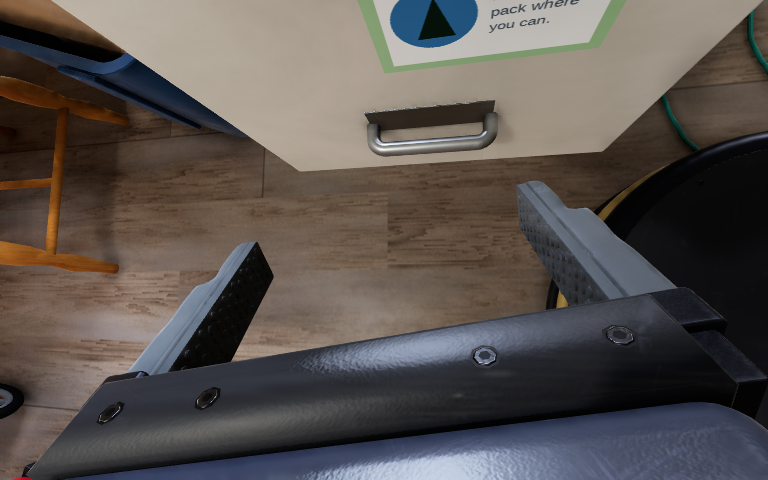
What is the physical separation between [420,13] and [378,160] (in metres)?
0.221

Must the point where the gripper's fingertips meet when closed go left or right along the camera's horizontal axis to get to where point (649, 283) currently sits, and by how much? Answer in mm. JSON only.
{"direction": "right", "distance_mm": 59}

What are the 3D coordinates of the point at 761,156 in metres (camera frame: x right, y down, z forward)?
(0.492, -0.109, 0.471)

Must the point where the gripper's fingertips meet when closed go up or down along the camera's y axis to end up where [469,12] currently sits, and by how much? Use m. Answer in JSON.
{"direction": "up", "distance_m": 0.110}

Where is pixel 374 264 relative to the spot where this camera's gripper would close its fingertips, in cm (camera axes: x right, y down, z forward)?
(-2.2, 5.8, 67.0)

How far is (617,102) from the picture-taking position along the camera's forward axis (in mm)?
270

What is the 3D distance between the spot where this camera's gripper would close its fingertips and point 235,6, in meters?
0.135

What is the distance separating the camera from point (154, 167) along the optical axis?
988mm

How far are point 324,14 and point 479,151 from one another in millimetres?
229

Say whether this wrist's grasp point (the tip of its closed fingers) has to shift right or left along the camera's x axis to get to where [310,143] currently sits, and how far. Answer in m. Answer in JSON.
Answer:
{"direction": "left", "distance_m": 0.072}

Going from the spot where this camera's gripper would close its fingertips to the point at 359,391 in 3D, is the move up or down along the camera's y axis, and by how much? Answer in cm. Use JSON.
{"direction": "down", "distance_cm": 2.7}

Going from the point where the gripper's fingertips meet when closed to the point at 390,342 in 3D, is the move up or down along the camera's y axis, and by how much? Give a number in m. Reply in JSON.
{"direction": "down", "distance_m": 0.022}

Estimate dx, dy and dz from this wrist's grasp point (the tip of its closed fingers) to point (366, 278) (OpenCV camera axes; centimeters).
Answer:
(-4.1, 9.0, 67.1)

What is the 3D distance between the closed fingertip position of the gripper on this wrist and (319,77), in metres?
0.139

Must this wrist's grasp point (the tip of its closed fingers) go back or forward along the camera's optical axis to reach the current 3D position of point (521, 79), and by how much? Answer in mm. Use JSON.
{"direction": "forward", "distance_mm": 84}

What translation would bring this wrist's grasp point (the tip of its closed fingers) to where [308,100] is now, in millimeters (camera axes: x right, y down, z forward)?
(-56, -101, 112)

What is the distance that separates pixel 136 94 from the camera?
29.95 inches

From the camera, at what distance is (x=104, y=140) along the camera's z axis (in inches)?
40.80

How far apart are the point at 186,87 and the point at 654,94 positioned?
0.330 meters

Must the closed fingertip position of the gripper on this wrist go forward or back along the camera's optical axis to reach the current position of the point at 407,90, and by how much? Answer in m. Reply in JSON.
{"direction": "forward", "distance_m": 0.098}
